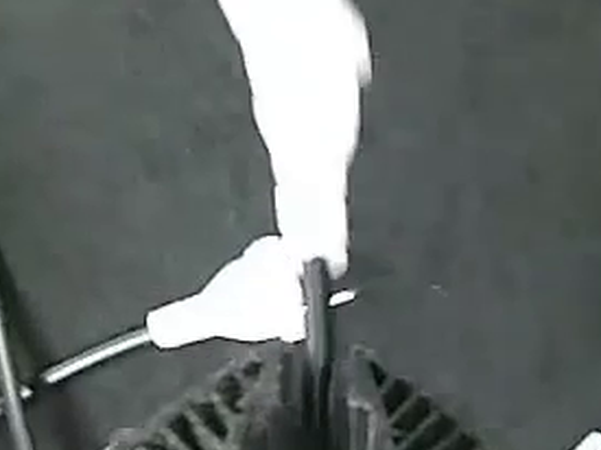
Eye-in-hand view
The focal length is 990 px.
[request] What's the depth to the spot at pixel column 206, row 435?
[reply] Approx. 0.111m.
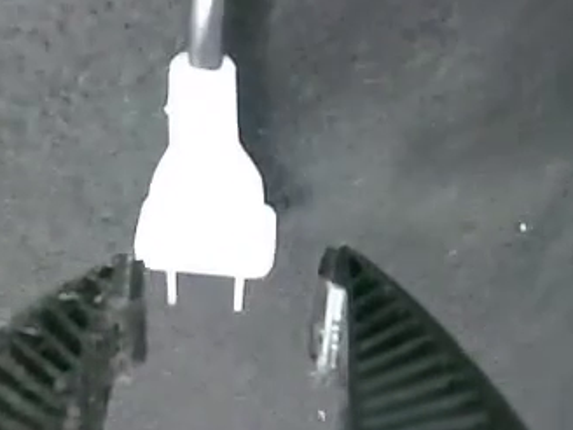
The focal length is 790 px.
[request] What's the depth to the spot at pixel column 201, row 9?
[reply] Approx. 0.109m.
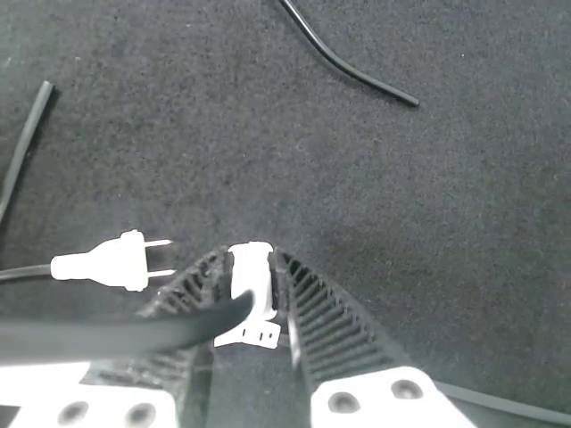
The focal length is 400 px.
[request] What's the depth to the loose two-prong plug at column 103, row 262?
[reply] Approx. 0.172m.
